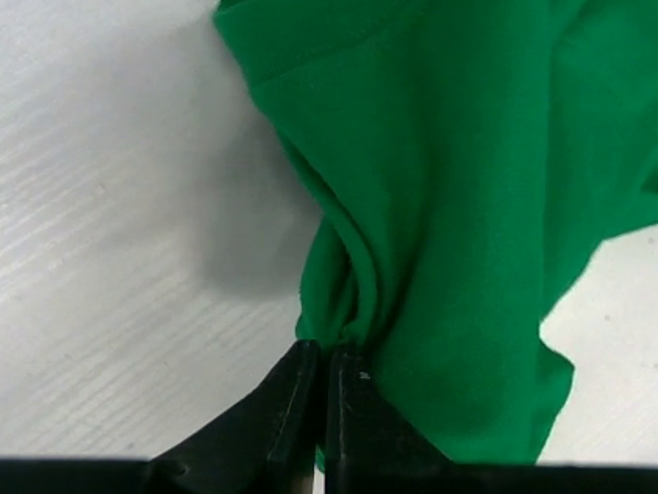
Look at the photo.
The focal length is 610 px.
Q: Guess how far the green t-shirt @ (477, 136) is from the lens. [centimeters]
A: ~15.9 cm
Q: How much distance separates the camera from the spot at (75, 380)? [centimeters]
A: ~18.5 cm
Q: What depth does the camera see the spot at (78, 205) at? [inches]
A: ~6.7 in
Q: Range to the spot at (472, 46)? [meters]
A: ~0.165 m
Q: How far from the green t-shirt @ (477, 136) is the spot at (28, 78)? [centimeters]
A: ~11.5 cm
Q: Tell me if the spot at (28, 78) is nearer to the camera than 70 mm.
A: no
